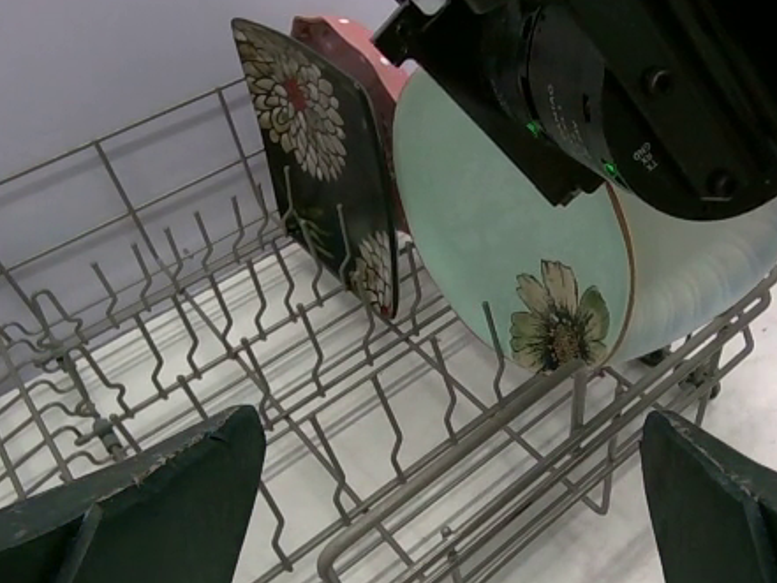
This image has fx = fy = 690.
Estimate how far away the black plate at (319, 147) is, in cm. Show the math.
Actual size ≈ 19.8 cm
Edges: (294, 39), (361, 298)
Apparent size = √((361 − 294)² + (298 − 39)²) = 268 px
Depth = focal length × actual size / apparent size = 690 × 19.8 / 268 = 51.0 cm
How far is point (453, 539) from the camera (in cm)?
29.6
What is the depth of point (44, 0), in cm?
47.5
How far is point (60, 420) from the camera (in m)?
0.534
